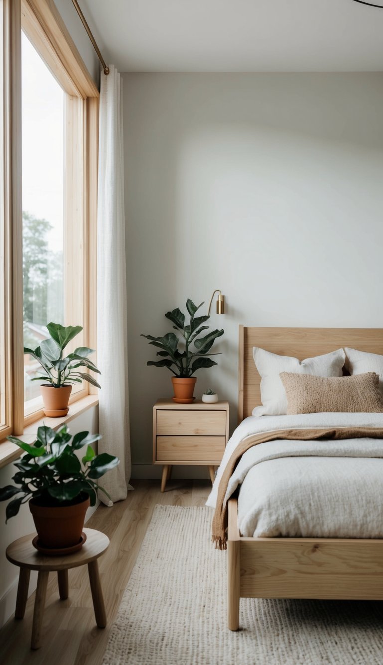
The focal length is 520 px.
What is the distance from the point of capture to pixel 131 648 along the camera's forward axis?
1.73 m

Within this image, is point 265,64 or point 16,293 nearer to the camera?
point 16,293

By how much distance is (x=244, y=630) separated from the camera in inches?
73.0

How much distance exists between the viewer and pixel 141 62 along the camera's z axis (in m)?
3.51

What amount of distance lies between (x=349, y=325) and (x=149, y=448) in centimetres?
167

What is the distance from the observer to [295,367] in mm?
3303

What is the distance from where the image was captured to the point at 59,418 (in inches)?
95.3

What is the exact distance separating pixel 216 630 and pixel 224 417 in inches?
60.8

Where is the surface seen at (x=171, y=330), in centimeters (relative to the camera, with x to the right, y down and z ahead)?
(-14, -2, 368)

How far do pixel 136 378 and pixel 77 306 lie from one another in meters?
0.78

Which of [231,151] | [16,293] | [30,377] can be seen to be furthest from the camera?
[231,151]

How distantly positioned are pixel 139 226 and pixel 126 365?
1008 millimetres

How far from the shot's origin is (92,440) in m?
1.72

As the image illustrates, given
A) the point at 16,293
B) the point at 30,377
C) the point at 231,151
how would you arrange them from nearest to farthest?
the point at 16,293 < the point at 30,377 < the point at 231,151

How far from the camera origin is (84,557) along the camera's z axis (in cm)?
167

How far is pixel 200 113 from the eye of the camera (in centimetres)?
367

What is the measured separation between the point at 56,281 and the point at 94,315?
50 cm

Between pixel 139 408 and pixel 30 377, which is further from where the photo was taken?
pixel 139 408

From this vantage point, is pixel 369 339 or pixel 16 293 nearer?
pixel 16 293

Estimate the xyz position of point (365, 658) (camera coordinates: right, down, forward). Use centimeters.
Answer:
(57, 107, 170)

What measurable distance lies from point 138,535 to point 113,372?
0.95m

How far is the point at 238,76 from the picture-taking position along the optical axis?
3662 millimetres

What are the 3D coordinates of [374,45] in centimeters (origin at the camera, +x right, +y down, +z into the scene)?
(115, -181, 326)
